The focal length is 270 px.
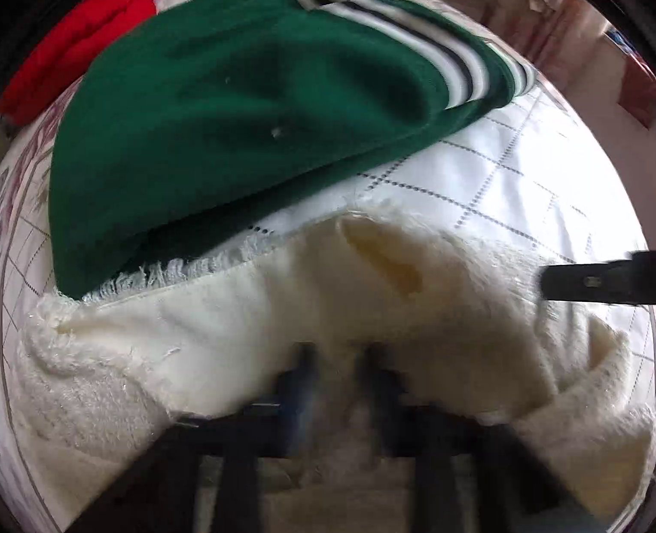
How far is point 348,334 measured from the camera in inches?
3.98

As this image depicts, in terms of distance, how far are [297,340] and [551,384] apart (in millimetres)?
107

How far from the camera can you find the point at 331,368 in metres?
0.095

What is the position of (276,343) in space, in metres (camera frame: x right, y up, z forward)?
(-0.021, -0.031, 0.101)

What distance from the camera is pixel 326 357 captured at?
97 mm

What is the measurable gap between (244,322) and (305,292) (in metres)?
0.028

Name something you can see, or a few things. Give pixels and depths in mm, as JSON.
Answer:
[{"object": "cream garment", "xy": [230, 333], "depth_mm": 100}]

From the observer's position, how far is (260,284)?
10.9 cm

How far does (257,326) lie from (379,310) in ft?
0.162

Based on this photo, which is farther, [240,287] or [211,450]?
[240,287]

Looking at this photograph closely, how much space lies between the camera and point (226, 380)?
0.299 ft

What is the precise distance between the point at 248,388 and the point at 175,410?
0.034 meters

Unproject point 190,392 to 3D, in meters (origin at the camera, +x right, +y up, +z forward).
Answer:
(-0.055, -0.049, 0.086)

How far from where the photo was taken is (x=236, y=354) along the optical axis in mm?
97

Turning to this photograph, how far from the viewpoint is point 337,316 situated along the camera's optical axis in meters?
0.104

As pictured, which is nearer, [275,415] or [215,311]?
[275,415]

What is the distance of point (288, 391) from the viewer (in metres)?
0.076
